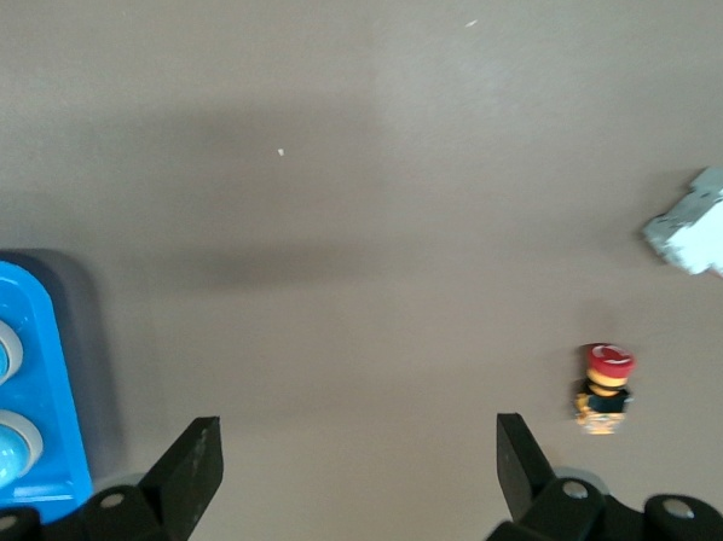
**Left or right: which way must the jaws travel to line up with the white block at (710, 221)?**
right

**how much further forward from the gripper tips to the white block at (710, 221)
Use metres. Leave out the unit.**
0.200

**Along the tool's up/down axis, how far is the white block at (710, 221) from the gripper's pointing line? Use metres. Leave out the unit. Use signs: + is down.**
-0.061

